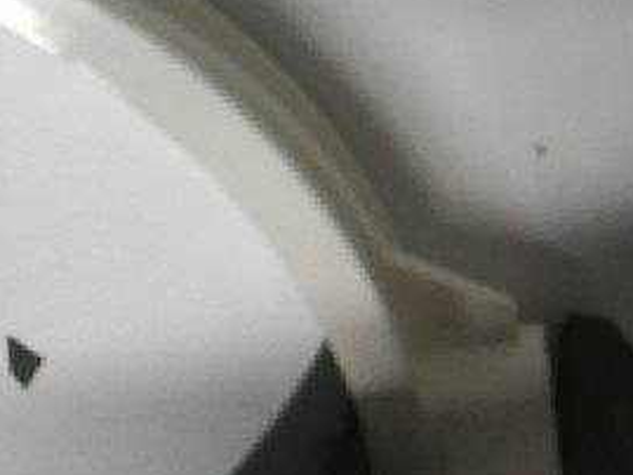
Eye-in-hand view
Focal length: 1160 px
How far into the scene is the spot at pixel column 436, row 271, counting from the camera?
about 11.1 centimetres
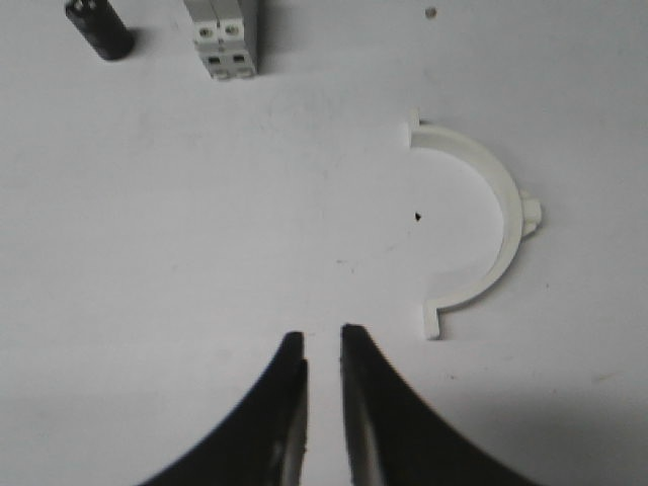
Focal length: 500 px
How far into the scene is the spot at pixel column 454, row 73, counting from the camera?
about 35.5 centimetres
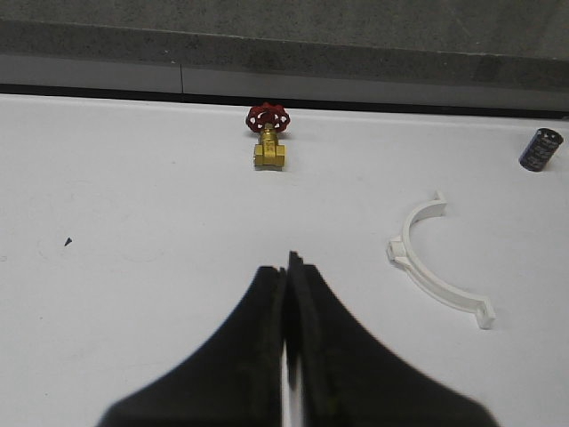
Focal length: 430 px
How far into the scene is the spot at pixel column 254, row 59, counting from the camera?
about 52.9 centimetres
